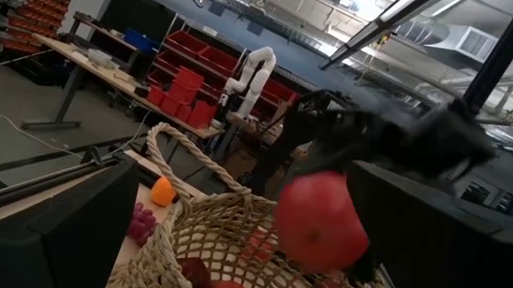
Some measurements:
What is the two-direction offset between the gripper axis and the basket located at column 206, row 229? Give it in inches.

You'd move 1.3 in to the left and 9.6 in down.

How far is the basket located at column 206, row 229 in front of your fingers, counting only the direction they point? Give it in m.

Around 0.271 m forward.

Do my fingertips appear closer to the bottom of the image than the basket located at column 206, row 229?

No.

